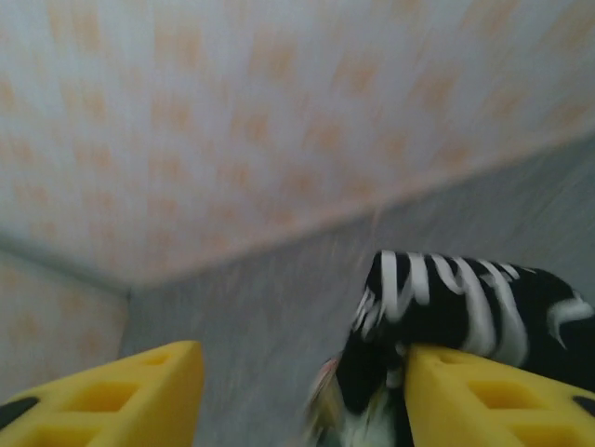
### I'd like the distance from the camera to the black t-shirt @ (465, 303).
85 millimeters

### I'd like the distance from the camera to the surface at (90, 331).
717 millimeters

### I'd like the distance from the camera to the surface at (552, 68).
402 millimeters

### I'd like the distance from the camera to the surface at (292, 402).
482 millimeters

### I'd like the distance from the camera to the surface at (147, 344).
670 millimeters

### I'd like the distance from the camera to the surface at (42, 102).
408 millimeters

